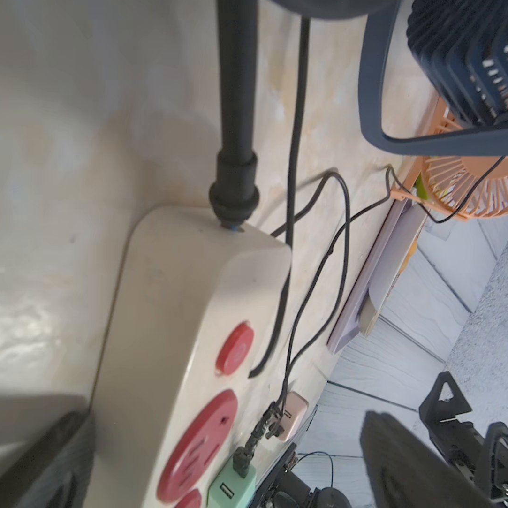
### Say whether the red switch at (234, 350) is more than 4.2 cm off the line the gripper points along.
nope

### If the goal is to close the gap to the green plug adapter, should the gripper travel up or down in the image?
down

### After the gripper moves 5 cm in its pointing direction, are the fingertips short of the point level with the green plug adapter?
yep

### Is the green plug adapter closer to the camera than the red switch? Answer closer if so, farther if not.
farther

